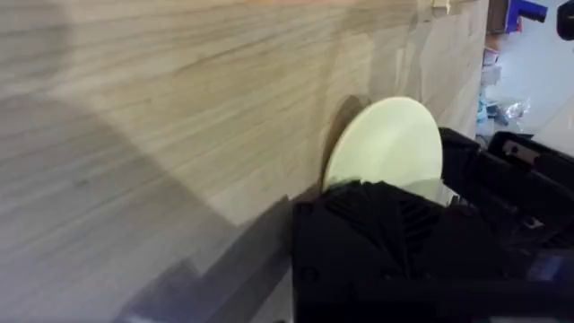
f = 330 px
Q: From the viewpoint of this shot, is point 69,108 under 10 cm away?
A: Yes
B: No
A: A
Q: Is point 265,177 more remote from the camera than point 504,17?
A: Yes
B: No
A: B
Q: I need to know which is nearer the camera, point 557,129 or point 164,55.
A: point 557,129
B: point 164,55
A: B
